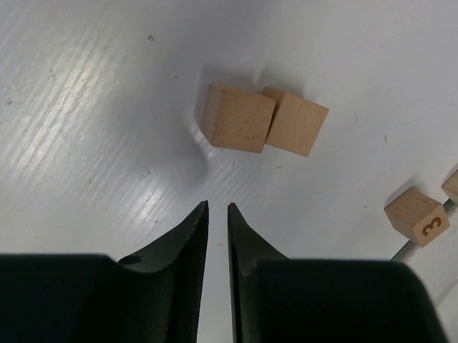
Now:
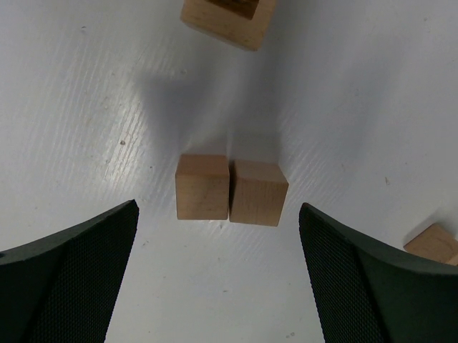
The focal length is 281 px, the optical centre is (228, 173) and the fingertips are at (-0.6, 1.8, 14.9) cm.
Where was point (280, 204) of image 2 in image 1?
[317, 130]
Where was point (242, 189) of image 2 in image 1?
[286, 107]
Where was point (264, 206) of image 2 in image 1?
[302, 130]
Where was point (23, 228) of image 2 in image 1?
out of view
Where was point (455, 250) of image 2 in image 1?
[433, 205]
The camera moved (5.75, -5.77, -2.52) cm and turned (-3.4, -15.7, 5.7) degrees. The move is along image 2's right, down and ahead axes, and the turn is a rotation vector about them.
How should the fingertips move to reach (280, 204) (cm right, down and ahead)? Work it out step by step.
In image 1: (317, 130)
Lens distortion: small
Corrected for the turn = (317, 130) rotated by (3.4, 15.7, -5.7) degrees = (407, 91)
Shift in x = 407 - 280 = 127 px
Pixels from centre = 407 - 228 = 179 px
Depth = (focal length * move right - pixels from centre * move ahead) / shift = (281 * 5.75 - 179 * (-2.52)) / 127 = (1615.75 - (-451.08)) / 127 = 2066.83 / 127 = 16.3 cm
Right of the camera = (x - centre x) * depth / focal length = (280 - 228) * 16.3 / 281 = 3.0 cm
Down from the camera = (y - centre y) * depth / focal length = (204 - 173) * 16.3 / 281 = 1.8 cm
From the fingertips = (right, down, depth) - fingertips = (3.0, 1.8, 16.3) - (-0.6, 1.8, 14.9) = (3.6, 0.0, 1.4) cm
Would closing now pinch that exact spot? maybe
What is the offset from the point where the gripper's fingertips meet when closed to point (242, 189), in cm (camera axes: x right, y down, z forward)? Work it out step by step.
In image 1: (286, 107)
Lens distortion: small
Corrected for the turn = (286, 107) rotated by (3.4, 15.7, -5.7) degrees = (366, 71)
Shift in x = 366 - 242 = 124 px
Pixels from centre = 366 - 228 = 138 px
Depth = (focal length * move right - pixels from centre * move ahead) / shift = (281 * 5.75 - 138 * (-2.52)) / 124 = (1615.75 - (-347.76)) / 124 = 1963.51 / 124 = 15.8 cm
Right of the camera = (x - centre x) * depth / focal length = (242 - 228) * 15.8 / 281 = 0.8 cm
Down from the camera = (y - centre y) * depth / focal length = (189 - 173) * 15.8 / 281 = 0.9 cm
From the fingertips = (right, down, depth) - fingertips = (0.8, 0.9, 15.8) - (-0.6, 1.8, 14.9) = (1.4, -0.9, 0.9) cm
Would closing now pinch that exact spot? maybe
